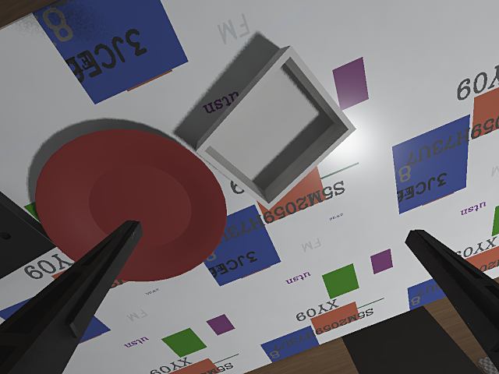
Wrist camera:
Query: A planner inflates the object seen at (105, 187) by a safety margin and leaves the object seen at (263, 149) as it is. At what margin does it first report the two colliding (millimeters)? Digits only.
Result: 9
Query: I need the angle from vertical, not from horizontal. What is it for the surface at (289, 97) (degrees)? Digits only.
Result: 90
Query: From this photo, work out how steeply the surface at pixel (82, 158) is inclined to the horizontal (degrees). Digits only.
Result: 25
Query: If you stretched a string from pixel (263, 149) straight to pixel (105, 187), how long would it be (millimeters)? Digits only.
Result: 213
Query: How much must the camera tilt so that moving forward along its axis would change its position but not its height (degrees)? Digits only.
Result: 63
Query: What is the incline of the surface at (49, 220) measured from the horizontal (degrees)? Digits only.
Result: 25
